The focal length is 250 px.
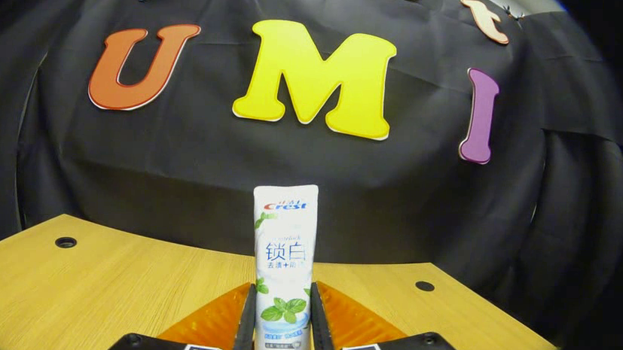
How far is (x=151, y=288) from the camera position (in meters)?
0.276

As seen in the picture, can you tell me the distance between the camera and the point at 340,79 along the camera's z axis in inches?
19.51

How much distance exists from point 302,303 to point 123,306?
0.995ft

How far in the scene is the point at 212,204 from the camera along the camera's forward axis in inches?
18.35

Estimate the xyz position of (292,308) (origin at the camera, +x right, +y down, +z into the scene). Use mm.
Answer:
(-8, 76, 103)

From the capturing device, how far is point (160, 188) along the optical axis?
0.438m

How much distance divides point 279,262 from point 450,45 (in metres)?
0.811

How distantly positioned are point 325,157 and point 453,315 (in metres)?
0.470

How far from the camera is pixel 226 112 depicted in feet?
1.508

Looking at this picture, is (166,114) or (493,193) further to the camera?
(493,193)

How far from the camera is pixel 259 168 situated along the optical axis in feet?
1.571

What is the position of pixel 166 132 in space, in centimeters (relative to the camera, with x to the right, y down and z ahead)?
(-30.1, -10.8, 43.3)

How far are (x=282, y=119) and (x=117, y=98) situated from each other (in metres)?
0.398

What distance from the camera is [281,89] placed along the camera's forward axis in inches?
18.84

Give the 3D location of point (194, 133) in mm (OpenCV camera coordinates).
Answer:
(-237, -100, 448)

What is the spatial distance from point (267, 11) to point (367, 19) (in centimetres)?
25.6

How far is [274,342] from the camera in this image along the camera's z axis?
9.3 cm

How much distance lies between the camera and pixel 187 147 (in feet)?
1.462

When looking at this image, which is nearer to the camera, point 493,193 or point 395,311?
point 395,311

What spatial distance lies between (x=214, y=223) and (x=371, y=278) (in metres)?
0.378

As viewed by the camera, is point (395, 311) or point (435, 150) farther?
point (435, 150)
